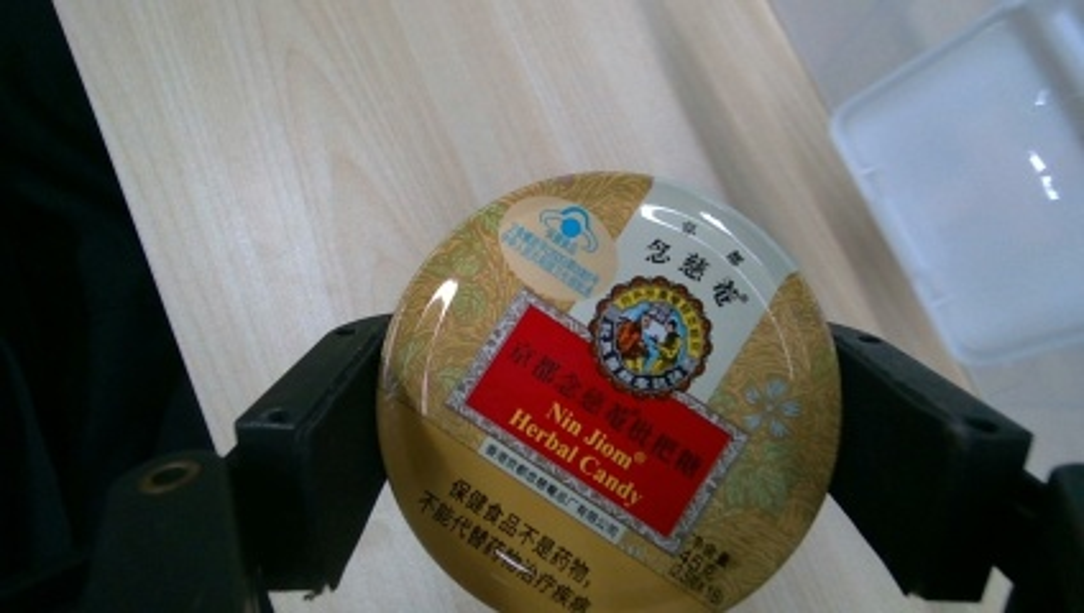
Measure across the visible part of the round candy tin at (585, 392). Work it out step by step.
Physical size ≈ 6.7 cm
Opposite edges: (382, 392), (839, 392)
Apparent size = 839 − 382 = 457 px
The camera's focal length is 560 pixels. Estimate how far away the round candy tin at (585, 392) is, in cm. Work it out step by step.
Depth = focal length × physical size / apparent size = 560 × 6.7 / 457 = 8.2 cm
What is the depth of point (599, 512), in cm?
7.9
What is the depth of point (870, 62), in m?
0.194
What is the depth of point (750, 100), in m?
0.190
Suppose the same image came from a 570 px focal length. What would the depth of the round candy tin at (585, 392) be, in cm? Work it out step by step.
Depth = focal length × physical size / apparent size = 570 × 6.7 / 457 = 8.4 cm
